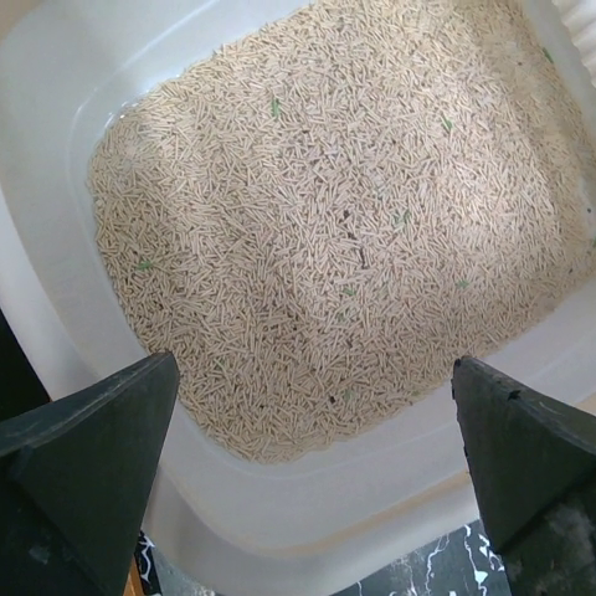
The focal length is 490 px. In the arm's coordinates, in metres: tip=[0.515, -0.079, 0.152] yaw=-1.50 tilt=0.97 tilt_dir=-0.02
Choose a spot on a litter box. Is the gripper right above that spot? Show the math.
Litter box: at (80, 58)
Going straight down, the gripper lands at: (284, 357)
Offset right in the picture ≈ -0.105 m
Offset up in the picture ≈ 0.144 m
Picture right, in the arm's axes = (cos(yaw), sin(yaw)) = (cos(-1.50), sin(-1.50)) = (0.071, -0.997)
Picture up, in the arm's axes = (-sin(yaw), cos(yaw)) = (0.997, 0.071)
Move = offset right · picture right + offset up · picture up = -0.105 · (0.071, -0.997) + 0.144 · (0.997, 0.071) = (0.136, 0.115) m
Goal = tip + move = (0.515, -0.079) + (0.136, 0.115) = (0.651, 0.036) m
Distance to move = √(0.136² + 0.115²) = 0.178 m
Lined up (within 0.02 m)? 0.178 ≥ 0.02, so no
